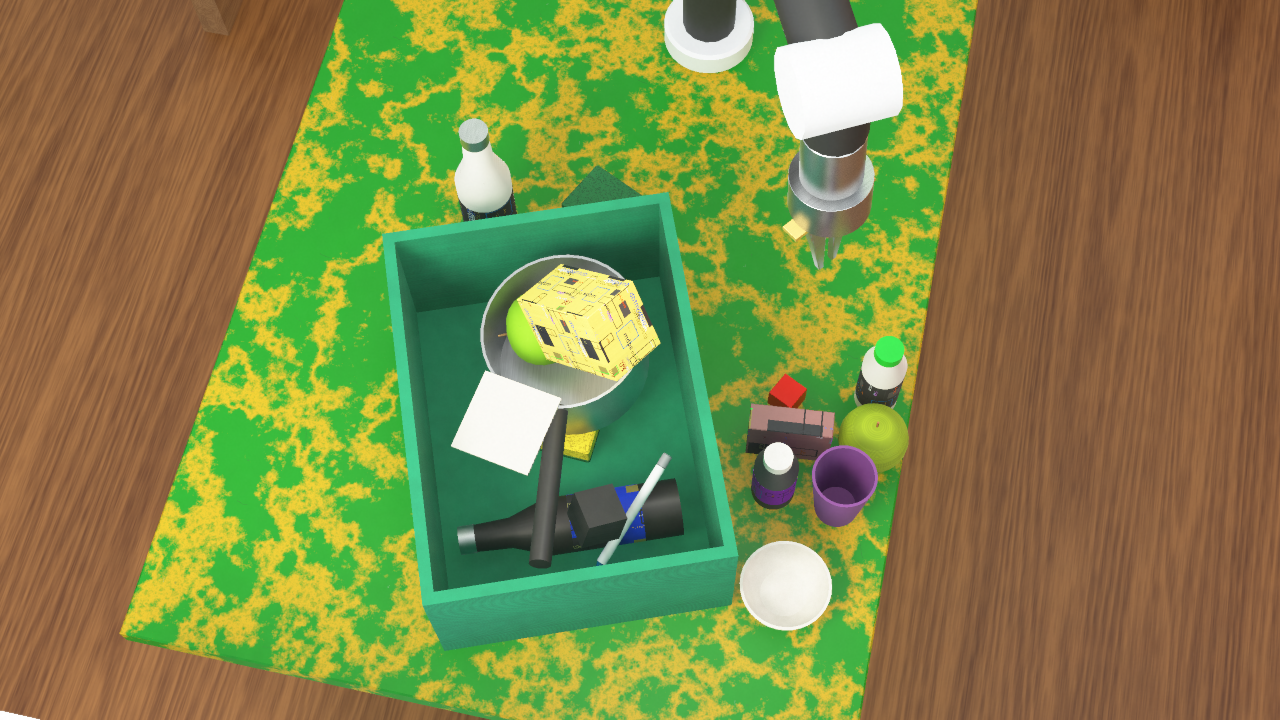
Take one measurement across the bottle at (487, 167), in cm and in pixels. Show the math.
True size ≈ 5.5 cm
Edge pixels: (455, 173), (506, 164)
Size in pixels = √((506 − 455)² + (173 − 164)²) = 52 px
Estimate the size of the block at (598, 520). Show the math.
True size ≈ 5.4 cm
Edge pixels: (590, 489), (604, 541)
Size in pixels = √((604 − 590)² + (541 − 489)²) = 54 px
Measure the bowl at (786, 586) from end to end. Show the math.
True size ≈ 9.4 cm
Edge pixels: (740, 586), (831, 586)
Size in pixels = 831 − 740 = 91 px
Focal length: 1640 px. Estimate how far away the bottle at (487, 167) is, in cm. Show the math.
Distance = focal length × true size / size in pixels = 1640 × 5.5 / 52 = 173.5 cm
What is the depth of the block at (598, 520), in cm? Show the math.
Distance = focal length × true size / size in pixels = 1640 × 5.4 / 54 = 164.0 cm
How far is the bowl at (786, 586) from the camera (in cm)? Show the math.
Distance = focal length × true size / size in pixels = 1640 × 9.4 / 91 = 169.4 cm
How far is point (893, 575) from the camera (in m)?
2.621
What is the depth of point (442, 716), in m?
2.538
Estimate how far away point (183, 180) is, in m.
2.936
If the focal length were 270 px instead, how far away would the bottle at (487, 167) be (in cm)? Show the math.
Distance = focal length × true size / size in pixels = 270 × 5.5 / 52 = 28.6 cm
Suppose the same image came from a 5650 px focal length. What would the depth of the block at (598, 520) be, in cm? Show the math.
Distance = focal length × true size / size in pixels = 5650 × 5.4 / 54 = 565.0 cm
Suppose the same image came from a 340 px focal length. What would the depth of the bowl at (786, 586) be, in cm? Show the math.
Distance = focal length × true size / size in pixels = 340 × 9.4 / 91 = 35.1 cm
